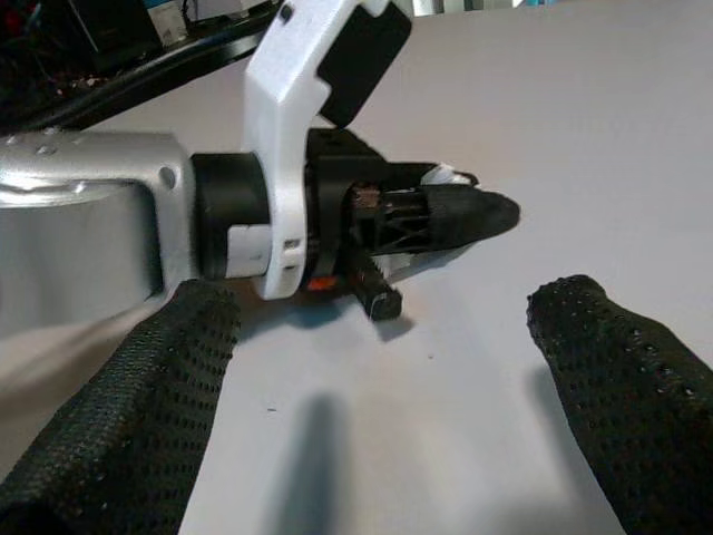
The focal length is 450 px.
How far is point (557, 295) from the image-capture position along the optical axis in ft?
0.300

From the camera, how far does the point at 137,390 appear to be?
62 mm

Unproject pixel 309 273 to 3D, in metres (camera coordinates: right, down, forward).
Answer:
(-0.017, 0.004, 0.169)

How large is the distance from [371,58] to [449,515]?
13.5 centimetres

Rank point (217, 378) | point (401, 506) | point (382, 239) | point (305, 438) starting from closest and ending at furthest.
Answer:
point (217, 378) → point (401, 506) → point (305, 438) → point (382, 239)

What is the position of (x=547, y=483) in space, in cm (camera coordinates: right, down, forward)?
(4.9, 5.6, 11.4)

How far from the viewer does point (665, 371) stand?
0.214 feet

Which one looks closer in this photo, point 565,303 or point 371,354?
point 565,303

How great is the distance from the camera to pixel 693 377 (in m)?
0.063

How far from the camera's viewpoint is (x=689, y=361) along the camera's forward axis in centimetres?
6.5

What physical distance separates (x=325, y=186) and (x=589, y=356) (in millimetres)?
104

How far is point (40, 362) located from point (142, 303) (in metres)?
0.101

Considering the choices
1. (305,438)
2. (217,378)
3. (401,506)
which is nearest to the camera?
(217,378)

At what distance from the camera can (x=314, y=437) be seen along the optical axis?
143 mm

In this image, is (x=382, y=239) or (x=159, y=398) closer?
(x=159, y=398)

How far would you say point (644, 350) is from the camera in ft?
0.225

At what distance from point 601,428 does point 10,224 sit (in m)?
0.143

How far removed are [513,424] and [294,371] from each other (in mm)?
80

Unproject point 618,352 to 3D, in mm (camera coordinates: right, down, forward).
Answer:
(43, 14, 72)

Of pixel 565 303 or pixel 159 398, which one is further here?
pixel 565 303

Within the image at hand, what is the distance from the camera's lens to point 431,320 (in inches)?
6.86

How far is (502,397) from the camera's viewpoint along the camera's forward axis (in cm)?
13.7

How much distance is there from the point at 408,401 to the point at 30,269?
11.7 cm
